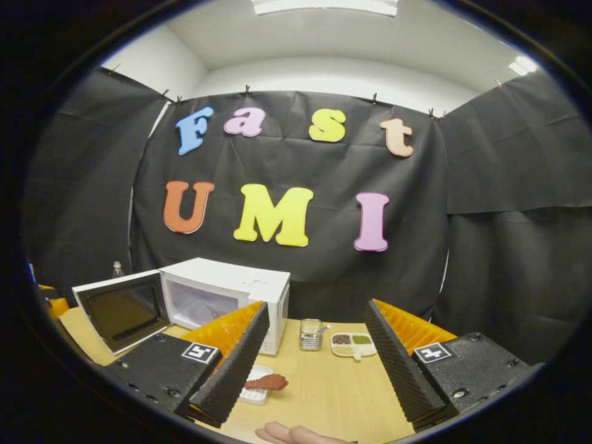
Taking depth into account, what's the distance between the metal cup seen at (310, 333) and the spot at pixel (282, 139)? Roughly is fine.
1.06 meters
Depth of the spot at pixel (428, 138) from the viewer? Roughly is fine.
0.85 meters
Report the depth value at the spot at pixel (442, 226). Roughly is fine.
0.81 meters
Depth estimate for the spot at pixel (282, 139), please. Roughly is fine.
1.00 meters
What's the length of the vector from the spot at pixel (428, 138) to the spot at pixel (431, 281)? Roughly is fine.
0.91 meters
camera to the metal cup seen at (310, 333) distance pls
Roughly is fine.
0.64 meters
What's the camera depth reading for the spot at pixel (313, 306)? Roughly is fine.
0.91 meters
